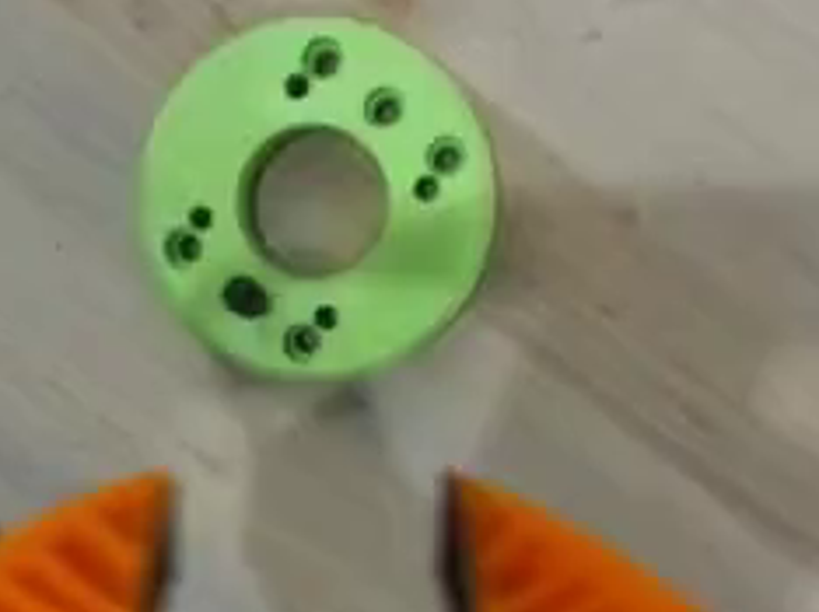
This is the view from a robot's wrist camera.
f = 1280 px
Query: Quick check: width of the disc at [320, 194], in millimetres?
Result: Approximately 87 millimeters.
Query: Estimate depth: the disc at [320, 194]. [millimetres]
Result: Approximately 332 millimeters.
